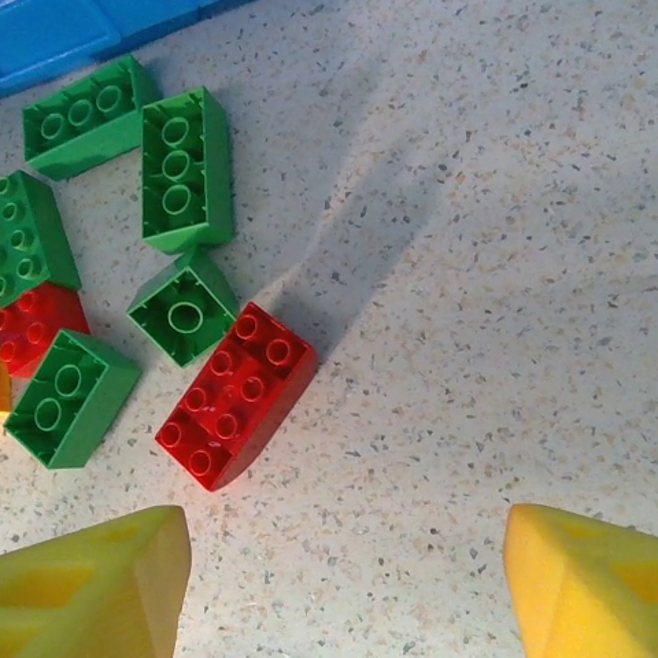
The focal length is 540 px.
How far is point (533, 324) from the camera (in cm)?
18.5
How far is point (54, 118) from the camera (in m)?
0.250
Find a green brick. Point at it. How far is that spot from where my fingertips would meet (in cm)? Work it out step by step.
Where the fingertips would meet: pixel (345, 533), depth ≈ 9.3 cm
Green brick: pixel (76, 396), depth ≈ 21.3 cm
Ahead = object depth − fingertip depth = 21.3 − 9.3 = 12.0 cm
Right of the fingertips ≈ -10.6 cm
Down from the fingertips ≈ -1.0 cm
Distance = √(ahead² + right² + down²) = √(12.0² + (-10.6)² + (-1.0)²) = 16.0 cm
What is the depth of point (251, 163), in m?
0.235
